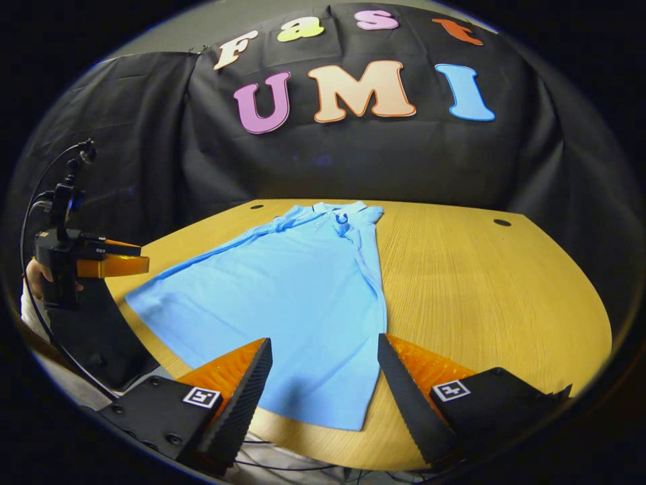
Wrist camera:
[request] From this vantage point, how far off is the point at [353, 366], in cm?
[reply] 17.0
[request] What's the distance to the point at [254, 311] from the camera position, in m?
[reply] 0.258
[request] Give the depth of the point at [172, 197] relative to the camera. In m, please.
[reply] 0.870
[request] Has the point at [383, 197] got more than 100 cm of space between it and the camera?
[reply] no
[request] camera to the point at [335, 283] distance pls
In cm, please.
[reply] 30.2
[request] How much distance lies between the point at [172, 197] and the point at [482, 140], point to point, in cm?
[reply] 134.0
